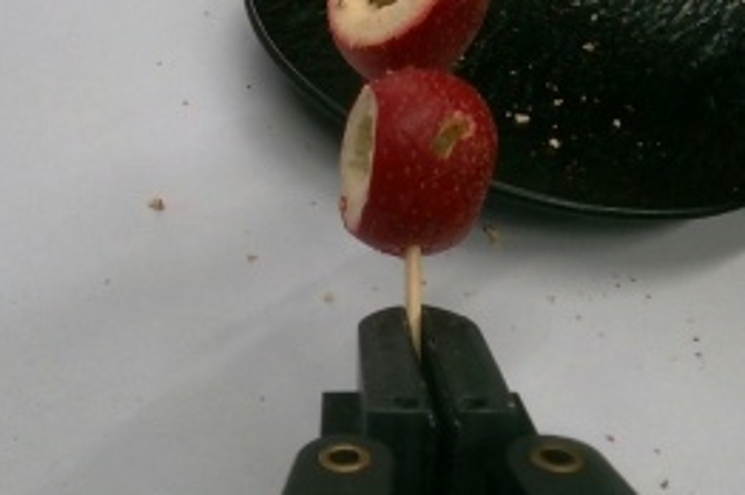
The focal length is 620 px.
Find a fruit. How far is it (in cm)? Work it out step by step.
Position in the image: (419, 137)
Edges: (414, 244), (423, 70)
Apparent span = √((423 − 414)² + (244 − 70)²) = 174 px
Real span ≈ 2.3 cm
Depth = focal length × real span ÷ apparent span = 620 × 2.3 ÷ 174 = 8.2 cm
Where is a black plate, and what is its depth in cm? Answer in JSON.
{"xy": [641, 83], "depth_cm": 23.2}
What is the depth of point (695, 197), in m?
0.177
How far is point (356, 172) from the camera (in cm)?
9.2
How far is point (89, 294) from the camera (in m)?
0.153
